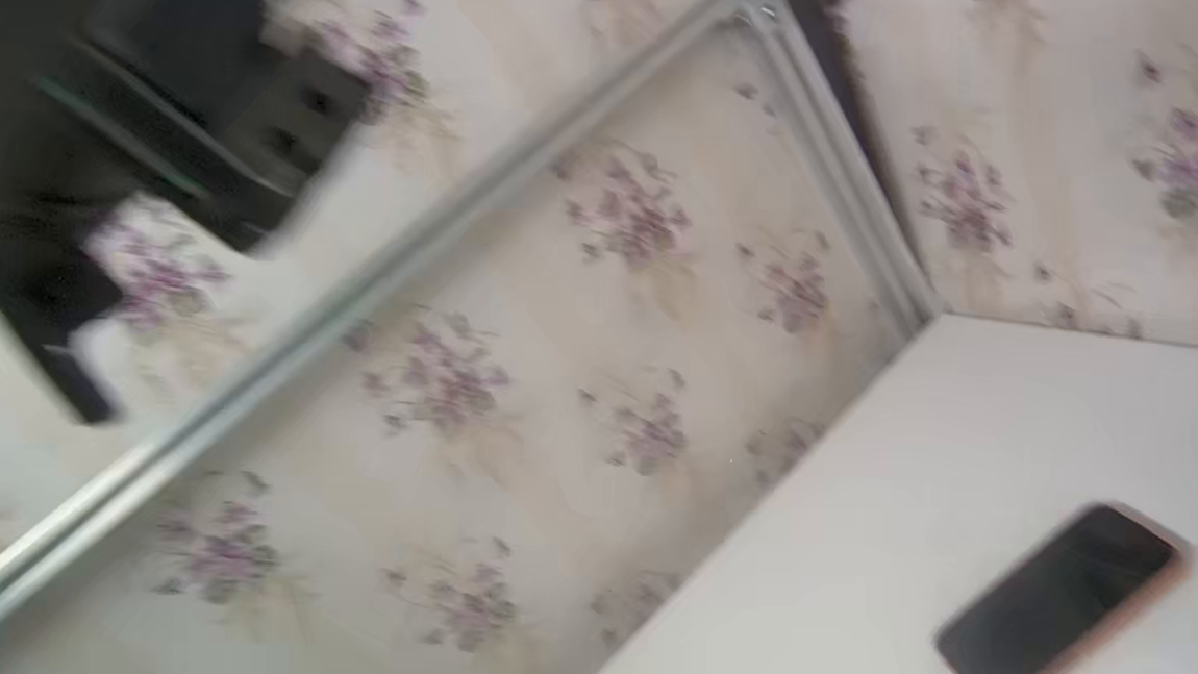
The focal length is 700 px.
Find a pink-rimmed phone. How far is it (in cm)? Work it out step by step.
Location: (1058, 605)
Edges: (1025, 557), (1095, 642)
Apparent size = √((1095 − 1025)² + (642 − 557)²) = 110 px
Actual size ≈ 6.7 cm
Depth = focal length × actual size ÷ apparent size = 700 × 6.7 ÷ 110 = 42.6 cm
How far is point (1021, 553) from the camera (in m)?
0.50
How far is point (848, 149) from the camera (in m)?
0.74
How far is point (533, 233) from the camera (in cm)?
65.2
